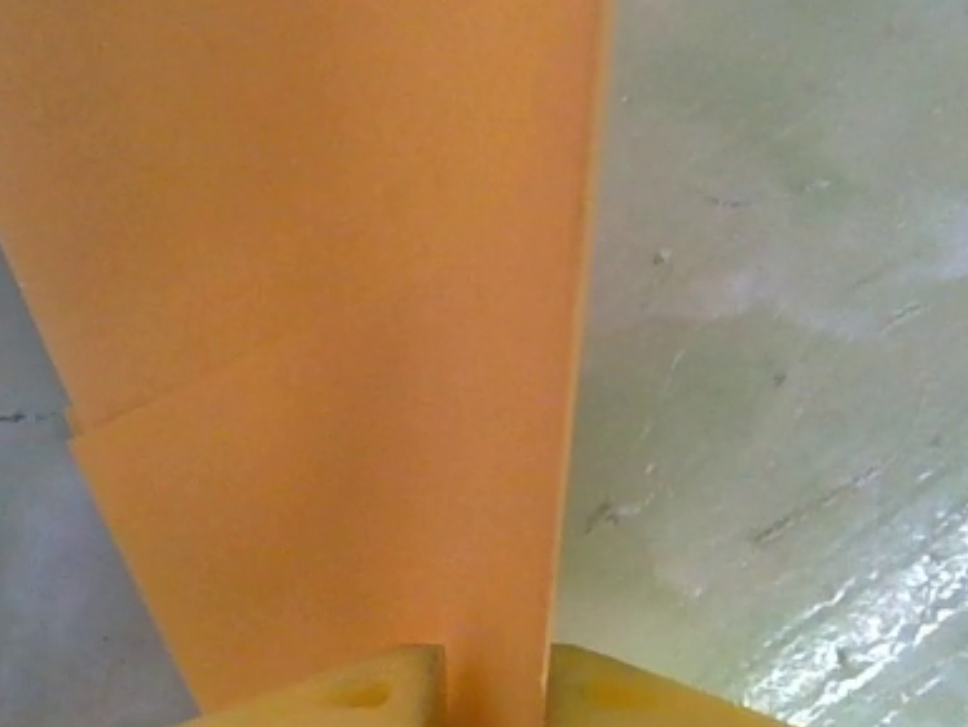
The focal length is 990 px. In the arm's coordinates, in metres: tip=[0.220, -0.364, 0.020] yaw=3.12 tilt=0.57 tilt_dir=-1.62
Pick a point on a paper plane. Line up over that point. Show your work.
Paper plane: pixel (300, 99)
Going straight down, the gripper lands at: (483, 620)
Offset right in the image ≈ -0.019 m
Offset up in the image ≈ 0.054 m
Image right, in the arm's axes = (cos(yaw), sin(yaw)) = (cos(3.12), sin(3.12)) = (-1.000, 0.022)
Image up, in the arm's axes = (-sin(yaw), cos(yaw)) = (-0.022, -1.000)
Move = offset right × image right + offset up × image up = -0.019 × (-1.000, 0.022) + 0.054 × (-0.022, -1.000) = (0.018, -0.054) m
Goal = tip + move = (0.220, -0.364) + (0.018, -0.054) = (0.238, -0.418) m
Length of the move = √(0.018² + (-0.054)²) = 0.057 m
Lined up before the move (within 0.02 m)? 0.057 ≥ 0.02, so no
